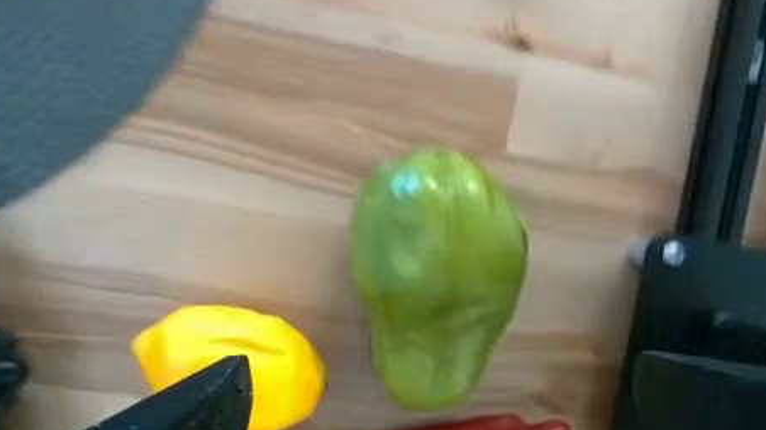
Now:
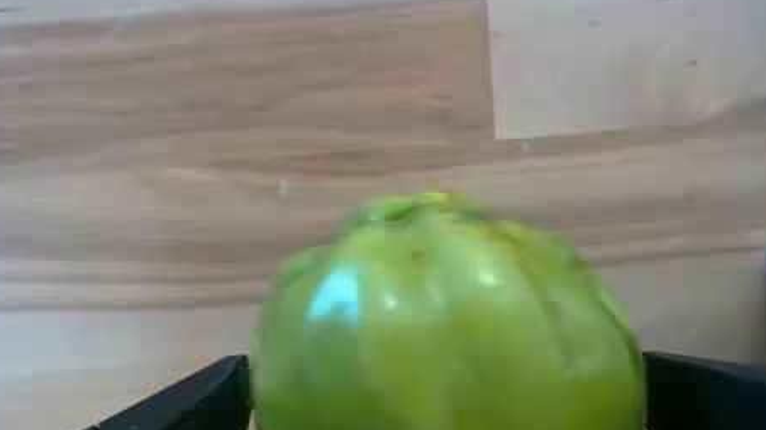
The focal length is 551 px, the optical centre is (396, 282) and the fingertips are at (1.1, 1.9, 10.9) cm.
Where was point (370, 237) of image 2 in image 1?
[426, 157]
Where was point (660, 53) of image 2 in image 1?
[593, 132]
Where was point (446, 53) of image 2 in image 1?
[493, 104]
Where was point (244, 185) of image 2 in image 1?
[376, 139]
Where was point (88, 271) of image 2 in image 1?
[285, 161]
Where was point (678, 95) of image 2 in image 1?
[598, 155]
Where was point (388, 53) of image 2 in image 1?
[465, 96]
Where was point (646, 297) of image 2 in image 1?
[559, 254]
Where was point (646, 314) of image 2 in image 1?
[558, 262]
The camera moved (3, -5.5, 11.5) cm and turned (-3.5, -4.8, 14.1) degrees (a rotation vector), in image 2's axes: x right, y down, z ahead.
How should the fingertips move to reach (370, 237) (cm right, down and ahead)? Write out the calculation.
Same point in image 1: (426, 157)
Lens distortion: small
Without the rotation = (426, 157) rotated by (3.5, 4.8, -14.1) degrees = (437, 111)
Shift in y = 111 - 237 = -126 px
Pixels from centre = 111 - 282 = -171 px
Depth = (focal length * move down - pixels from centre * move ahead) / shift = (551 * (-5.5) - (-171) * 11.5) / (-126) = (-3030.5 - (-1966.5)) / (-126) = -1064 / (-126) = 8.4 cm
Right of the camera = (x - centre x) * depth / focal length = (370 - 396) * 8.4 / 551 = -0.4 cm
Down from the camera = (y - centre y) * depth / focal length = (237 - 282) * 8.4 / 551 = -0.7 cm
Offset = (right, down, depth) - fingertips = (-0.4, -0.7, 8.4) - (1.1, 1.9, 10.9) = (-1.5, -2.6, -2.5) cm
Between the fingers? no
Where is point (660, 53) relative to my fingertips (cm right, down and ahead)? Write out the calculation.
Same point in image 1: (593, 132)
Lens distortion: small
Without the rotation = (593, 132) rotated by (3.5, 4.8, -14.1) degrees = (602, 38)
Shift in x = 602 - 660 = -58 px
Pixels from centre = 602 - 396 = 206 px
Depth = (focal length * move right - pixels from centre * move ahead) / shift = (551 * 3 - 206 * 11.5) / (-58) = (1653 - 2369) / (-58) = -716 / (-58) = 12.3 cm
Right of the camera = (x - centre x) * depth / focal length = (660 - 396) * 12.3 / 551 = 5.9 cm
Down from the camera = (y - centre y) * depth / focal length = (53 - 282) * 12.3 / 551 = -5.1 cm
Offset = (right, down, depth) - fingertips = (5.9, -5.1, 12.3) - (1.1, 1.9, 10.9) = (4.8, -7.0, 1.4) cm
Between the fingers? no
